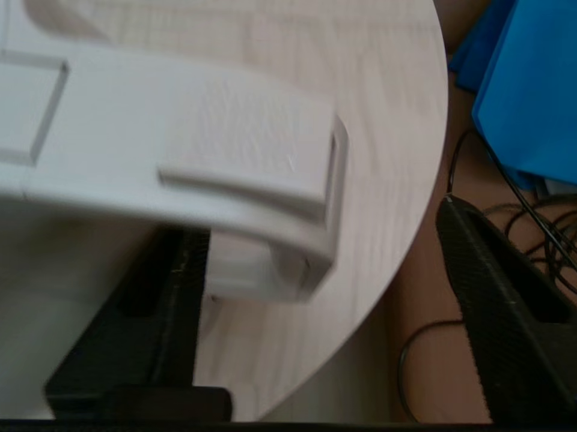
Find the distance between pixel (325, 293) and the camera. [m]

Close to 0.228 meters.

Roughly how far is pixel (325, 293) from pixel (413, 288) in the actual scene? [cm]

Roughly 32.7 centimeters.

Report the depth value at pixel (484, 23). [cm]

The depth is 53.1 centimeters.

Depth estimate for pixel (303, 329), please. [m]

Around 0.223 meters.

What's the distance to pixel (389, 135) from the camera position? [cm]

Close to 25.7 centimeters.

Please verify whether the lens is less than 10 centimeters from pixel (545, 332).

yep

